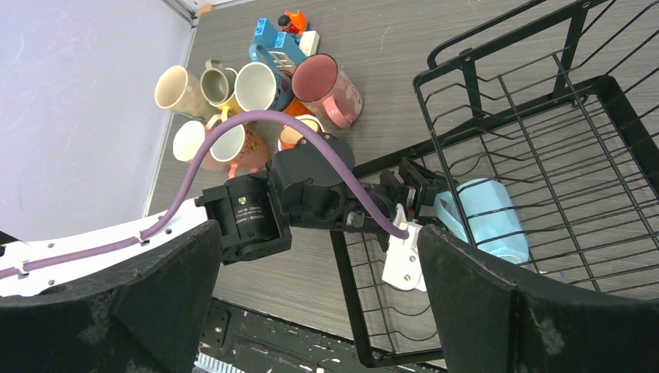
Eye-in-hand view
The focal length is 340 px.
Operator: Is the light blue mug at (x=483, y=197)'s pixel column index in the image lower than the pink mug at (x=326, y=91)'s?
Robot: No.
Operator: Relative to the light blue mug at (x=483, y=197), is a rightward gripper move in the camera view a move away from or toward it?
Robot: Toward.
